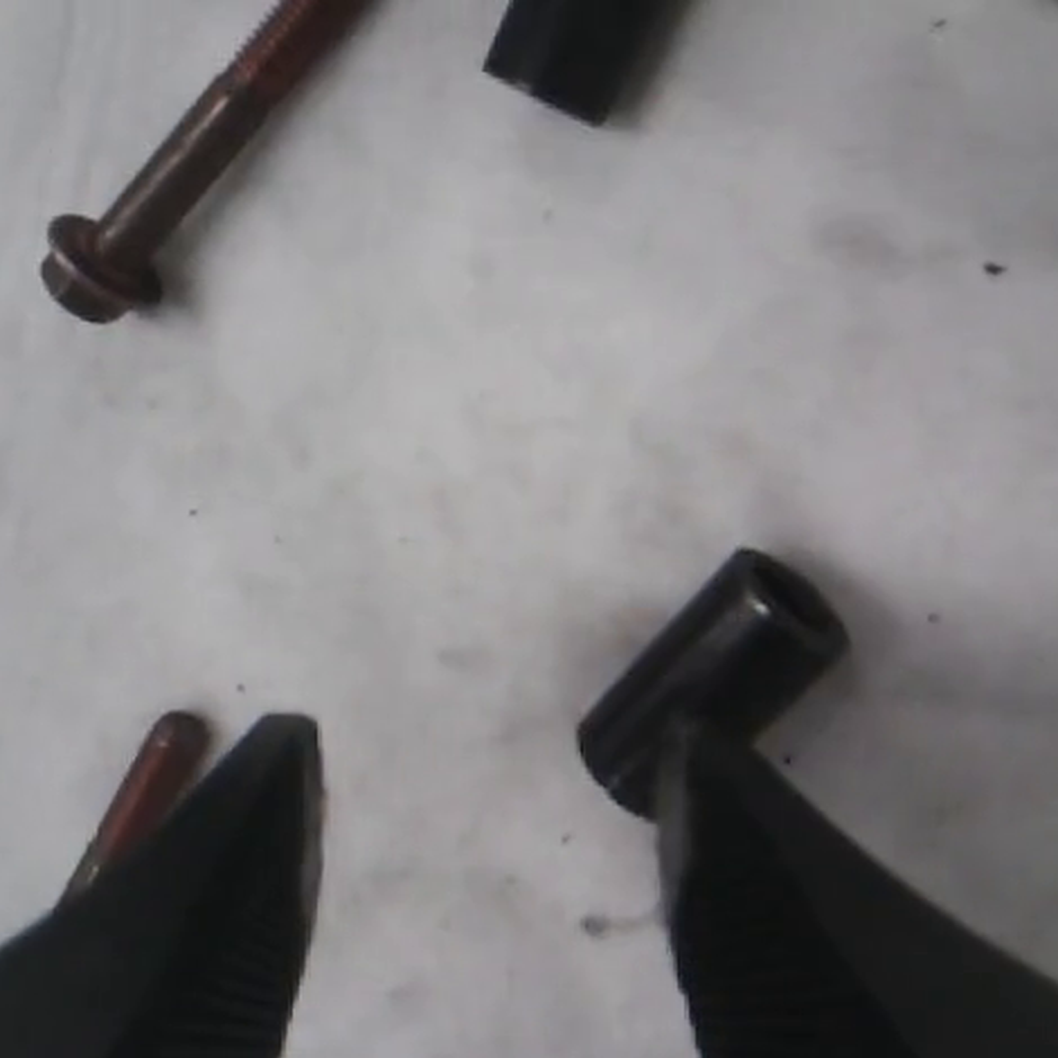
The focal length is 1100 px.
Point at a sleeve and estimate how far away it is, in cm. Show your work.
Location: (721, 662)
Endpoints: (604, 787), (809, 582)
Span in the image = √((809 − 604)² + (787 − 582)²) = 290 px
True span ≈ 3.8 cm
Depth = focal length × true span / span in the image = 1100 × 3.8 / 290 = 14.4 cm
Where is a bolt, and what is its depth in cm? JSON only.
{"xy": [140, 788], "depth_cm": 19.6}
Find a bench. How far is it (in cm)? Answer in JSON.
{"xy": [518, 431], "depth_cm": 16.4}
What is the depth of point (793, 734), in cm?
14.8
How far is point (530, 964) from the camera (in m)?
0.171
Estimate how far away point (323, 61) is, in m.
0.175
